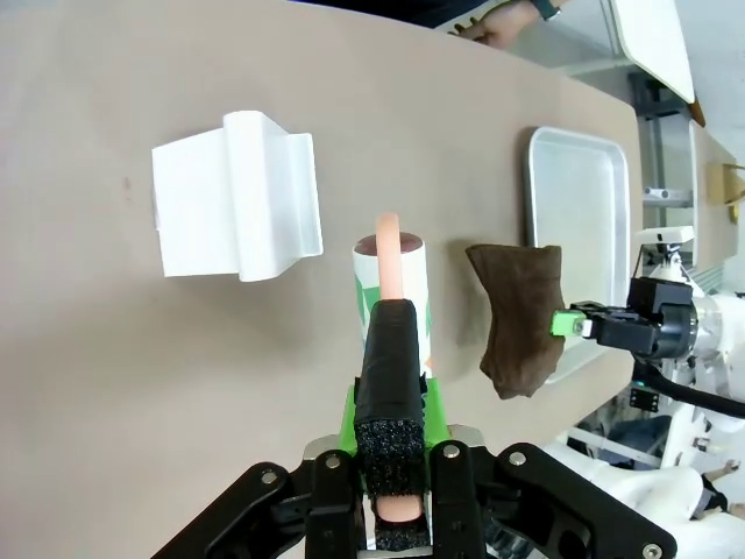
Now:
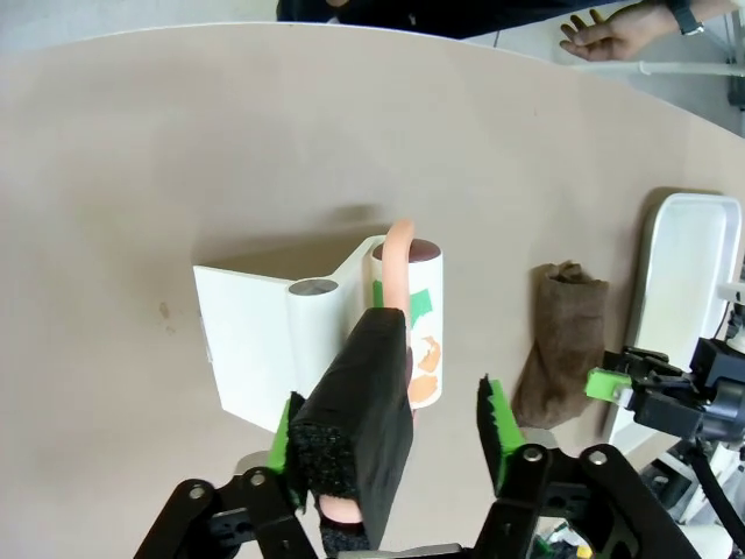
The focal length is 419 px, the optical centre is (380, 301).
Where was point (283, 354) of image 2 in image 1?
[219, 184]
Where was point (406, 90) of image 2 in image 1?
[307, 39]
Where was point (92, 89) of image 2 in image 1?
[93, 28]
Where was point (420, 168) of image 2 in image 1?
[320, 91]
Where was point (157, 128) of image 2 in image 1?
[135, 55]
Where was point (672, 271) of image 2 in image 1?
[562, 203]
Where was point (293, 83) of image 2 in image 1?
[229, 31]
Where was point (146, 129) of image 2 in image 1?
[127, 55]
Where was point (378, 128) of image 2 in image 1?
[288, 62]
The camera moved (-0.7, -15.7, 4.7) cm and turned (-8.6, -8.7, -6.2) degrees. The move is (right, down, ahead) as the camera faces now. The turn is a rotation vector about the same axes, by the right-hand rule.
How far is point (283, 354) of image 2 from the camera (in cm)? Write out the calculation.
Same point in image 1: (219, 184)
Lens distortion: too large to triangulate
Depth ≈ 21.7 cm
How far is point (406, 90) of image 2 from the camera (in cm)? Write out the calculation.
Same point in image 1: (307, 39)
Lens distortion: too large to triangulate
Depth ≈ 25.6 cm
